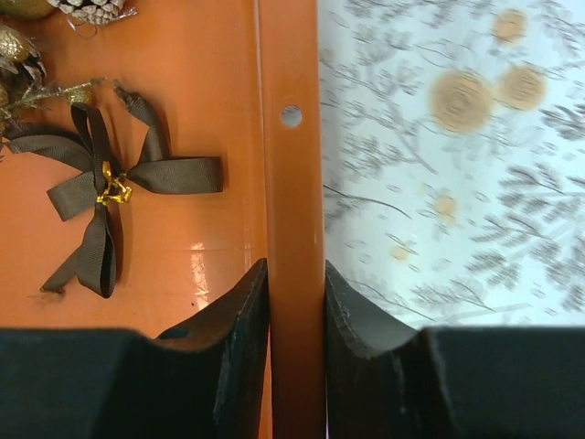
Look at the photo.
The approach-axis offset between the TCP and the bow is 0.057 metres.
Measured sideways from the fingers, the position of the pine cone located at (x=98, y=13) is 0.102 metres to the left.
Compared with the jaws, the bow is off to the left.
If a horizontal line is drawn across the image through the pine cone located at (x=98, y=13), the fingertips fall below it.
